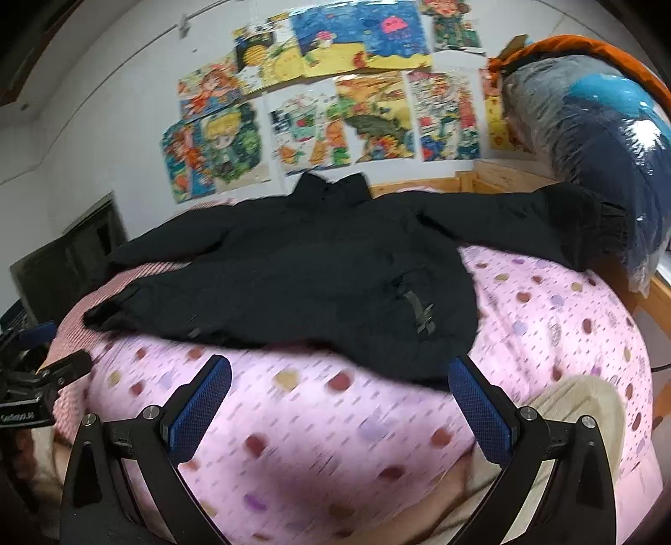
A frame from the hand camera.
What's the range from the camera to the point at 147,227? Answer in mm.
1085 mm.

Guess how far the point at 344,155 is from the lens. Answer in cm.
The camera is 89.4 cm from the point at 344,155.

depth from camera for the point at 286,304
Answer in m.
Estimated at 0.197 m.

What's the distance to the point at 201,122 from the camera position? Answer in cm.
It's roughly 82.3 cm from the lens.

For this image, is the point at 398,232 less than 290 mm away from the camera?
No.

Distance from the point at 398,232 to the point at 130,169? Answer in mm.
Roughly 1357 mm in a straight line.

